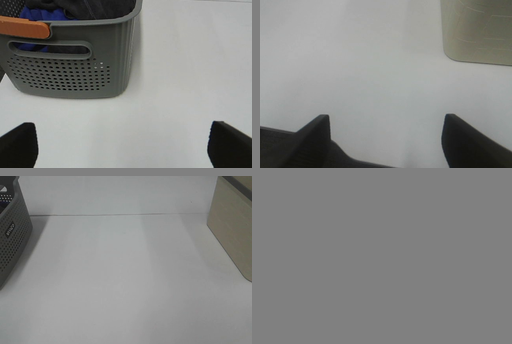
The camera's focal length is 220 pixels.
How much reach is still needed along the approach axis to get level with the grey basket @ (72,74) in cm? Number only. 24.2
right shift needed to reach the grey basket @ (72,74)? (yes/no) No.
